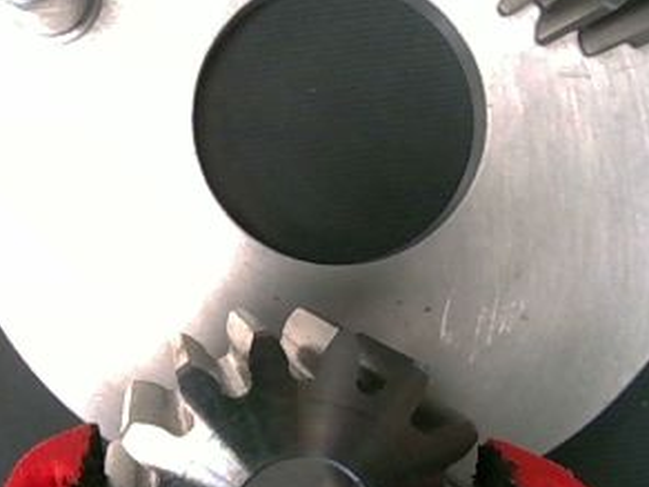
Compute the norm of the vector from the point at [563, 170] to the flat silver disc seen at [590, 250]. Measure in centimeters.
1.4 centimeters
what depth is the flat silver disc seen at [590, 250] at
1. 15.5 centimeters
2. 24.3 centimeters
1.
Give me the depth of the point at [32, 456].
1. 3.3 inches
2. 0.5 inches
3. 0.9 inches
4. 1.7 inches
1.
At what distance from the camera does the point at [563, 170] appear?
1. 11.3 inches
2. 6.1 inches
2.
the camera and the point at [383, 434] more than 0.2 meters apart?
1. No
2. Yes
1.
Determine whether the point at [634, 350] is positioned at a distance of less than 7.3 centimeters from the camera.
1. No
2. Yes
1.
